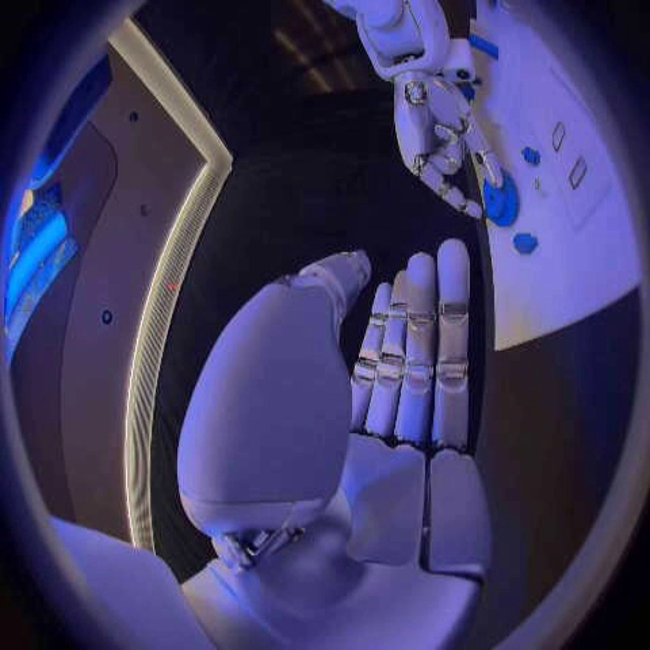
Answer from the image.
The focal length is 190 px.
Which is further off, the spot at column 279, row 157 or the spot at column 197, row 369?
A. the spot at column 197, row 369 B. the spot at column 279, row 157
B. the spot at column 279, row 157
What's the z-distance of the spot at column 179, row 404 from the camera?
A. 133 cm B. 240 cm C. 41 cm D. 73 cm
D. 73 cm
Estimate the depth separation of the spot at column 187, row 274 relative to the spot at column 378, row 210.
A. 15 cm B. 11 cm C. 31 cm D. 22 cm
D. 22 cm
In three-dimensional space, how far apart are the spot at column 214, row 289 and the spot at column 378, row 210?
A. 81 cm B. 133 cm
A. 81 cm
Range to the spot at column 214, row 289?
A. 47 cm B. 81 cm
B. 81 cm
